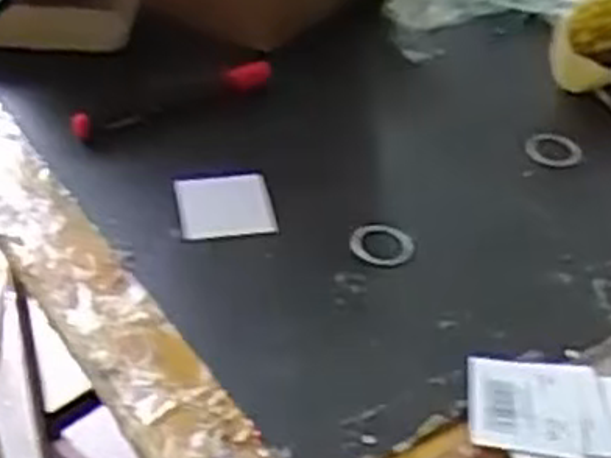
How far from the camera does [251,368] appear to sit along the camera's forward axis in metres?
0.540

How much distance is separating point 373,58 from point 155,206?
225 millimetres

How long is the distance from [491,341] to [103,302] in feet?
0.673

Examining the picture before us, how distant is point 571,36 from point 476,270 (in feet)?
0.832

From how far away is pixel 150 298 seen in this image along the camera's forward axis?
0.583 metres

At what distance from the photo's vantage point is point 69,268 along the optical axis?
1.957ft

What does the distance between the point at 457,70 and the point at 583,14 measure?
3.80 inches

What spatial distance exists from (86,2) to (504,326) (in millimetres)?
383

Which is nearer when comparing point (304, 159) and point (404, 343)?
point (404, 343)

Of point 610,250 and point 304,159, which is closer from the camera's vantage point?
point 610,250

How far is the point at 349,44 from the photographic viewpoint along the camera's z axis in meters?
0.802

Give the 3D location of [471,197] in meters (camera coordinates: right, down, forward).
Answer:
(0.103, -0.020, 0.678)

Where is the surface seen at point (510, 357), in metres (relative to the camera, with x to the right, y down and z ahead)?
(0.103, 0.065, 0.556)

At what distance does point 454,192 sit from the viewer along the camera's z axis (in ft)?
2.244

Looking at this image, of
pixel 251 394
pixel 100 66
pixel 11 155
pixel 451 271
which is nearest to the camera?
pixel 251 394

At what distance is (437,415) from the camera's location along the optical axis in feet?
1.725

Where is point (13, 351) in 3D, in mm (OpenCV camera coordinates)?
(-408, 171, 1480)

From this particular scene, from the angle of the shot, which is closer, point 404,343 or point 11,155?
point 404,343

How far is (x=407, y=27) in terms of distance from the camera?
31.03 inches

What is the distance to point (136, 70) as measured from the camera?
76.5 cm

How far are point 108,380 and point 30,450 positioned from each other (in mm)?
880

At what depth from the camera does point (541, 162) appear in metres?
0.701

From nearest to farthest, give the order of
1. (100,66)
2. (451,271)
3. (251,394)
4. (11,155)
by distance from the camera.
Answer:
1. (251,394)
2. (451,271)
3. (11,155)
4. (100,66)
